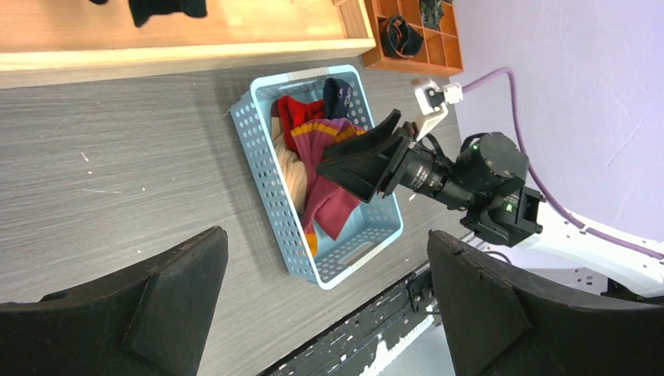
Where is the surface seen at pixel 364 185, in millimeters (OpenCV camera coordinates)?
(41, -6, 425)

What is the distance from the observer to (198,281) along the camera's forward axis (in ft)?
0.380

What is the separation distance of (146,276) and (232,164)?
0.407m

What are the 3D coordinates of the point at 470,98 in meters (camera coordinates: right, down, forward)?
(0.381, -0.253, 0.928)

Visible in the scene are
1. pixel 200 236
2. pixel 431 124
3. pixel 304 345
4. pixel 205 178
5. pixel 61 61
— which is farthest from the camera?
pixel 304 345

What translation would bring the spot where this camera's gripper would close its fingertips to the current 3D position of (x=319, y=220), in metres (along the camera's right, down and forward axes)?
(-0.018, 0.031, 0.392)

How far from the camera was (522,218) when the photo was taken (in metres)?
0.398

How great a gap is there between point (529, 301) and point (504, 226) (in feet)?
1.230

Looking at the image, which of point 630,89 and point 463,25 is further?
point 463,25

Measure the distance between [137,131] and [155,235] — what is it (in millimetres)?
126

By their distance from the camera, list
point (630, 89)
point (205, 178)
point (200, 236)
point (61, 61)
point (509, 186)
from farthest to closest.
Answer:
point (630, 89), point (205, 178), point (509, 186), point (61, 61), point (200, 236)

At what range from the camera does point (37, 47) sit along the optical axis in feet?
1.125

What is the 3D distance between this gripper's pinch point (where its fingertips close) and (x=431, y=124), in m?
0.295

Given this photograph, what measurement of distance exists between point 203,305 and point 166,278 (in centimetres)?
3.2

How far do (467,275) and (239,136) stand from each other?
42.9 cm

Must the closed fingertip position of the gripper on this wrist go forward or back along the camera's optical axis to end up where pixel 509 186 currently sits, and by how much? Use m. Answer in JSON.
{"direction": "forward", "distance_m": 0.226}

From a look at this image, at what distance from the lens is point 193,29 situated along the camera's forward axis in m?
0.454

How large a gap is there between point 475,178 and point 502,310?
1.069 feet

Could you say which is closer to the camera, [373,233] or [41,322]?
[41,322]

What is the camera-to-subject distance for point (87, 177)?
1.195ft

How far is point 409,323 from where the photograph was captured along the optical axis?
0.710 meters

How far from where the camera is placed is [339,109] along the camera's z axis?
50.8cm

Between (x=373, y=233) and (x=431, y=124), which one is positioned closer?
(x=431, y=124)

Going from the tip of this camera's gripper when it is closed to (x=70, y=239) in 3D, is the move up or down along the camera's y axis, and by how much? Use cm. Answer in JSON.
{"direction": "down", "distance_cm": 3.4}

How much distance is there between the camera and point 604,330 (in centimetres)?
5.3

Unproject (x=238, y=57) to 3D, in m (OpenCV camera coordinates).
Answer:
(-0.125, -0.178, 0.452)

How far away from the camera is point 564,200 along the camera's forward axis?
823mm
